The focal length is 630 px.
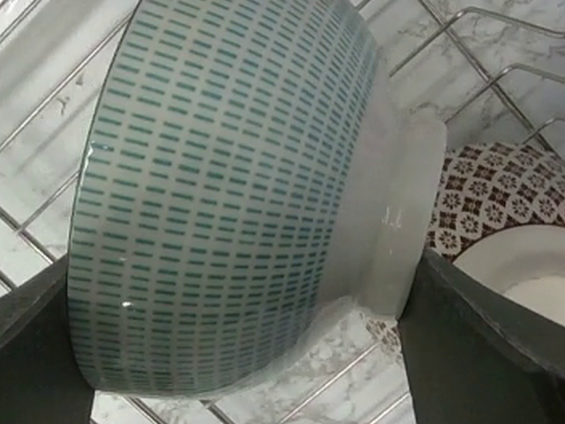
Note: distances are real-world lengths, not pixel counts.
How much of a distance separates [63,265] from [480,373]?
0.260ft

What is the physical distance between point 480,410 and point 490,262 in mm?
136

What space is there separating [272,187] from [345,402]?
24.8 cm

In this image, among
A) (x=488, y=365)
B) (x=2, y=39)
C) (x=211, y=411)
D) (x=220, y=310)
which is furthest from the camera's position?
(x=211, y=411)

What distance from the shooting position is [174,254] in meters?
0.106

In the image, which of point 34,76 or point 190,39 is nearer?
point 190,39

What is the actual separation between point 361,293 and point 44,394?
2.49 inches

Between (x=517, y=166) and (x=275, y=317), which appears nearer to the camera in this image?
(x=275, y=317)

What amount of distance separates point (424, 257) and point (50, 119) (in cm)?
21.0

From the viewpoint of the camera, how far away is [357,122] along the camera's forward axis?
118 millimetres

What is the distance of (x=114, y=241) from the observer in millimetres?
104

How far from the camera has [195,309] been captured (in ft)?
0.361

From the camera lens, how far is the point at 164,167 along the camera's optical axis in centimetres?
10.2

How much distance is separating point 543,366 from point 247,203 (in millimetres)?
52

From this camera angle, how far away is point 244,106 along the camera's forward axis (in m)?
0.105

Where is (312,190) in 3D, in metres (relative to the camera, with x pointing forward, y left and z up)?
(0.112, -0.005, 0.004)

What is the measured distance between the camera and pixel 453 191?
0.238m

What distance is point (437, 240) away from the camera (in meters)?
0.231

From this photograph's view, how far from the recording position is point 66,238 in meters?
0.298

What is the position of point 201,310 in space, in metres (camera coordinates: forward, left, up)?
(0.111, 0.014, -0.017)

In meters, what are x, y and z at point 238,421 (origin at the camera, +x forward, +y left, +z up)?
(0.334, 0.023, -0.108)

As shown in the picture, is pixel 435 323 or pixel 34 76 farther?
pixel 34 76

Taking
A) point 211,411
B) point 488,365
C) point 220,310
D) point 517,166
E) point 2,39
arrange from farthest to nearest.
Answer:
point 211,411 > point 2,39 > point 517,166 > point 220,310 > point 488,365
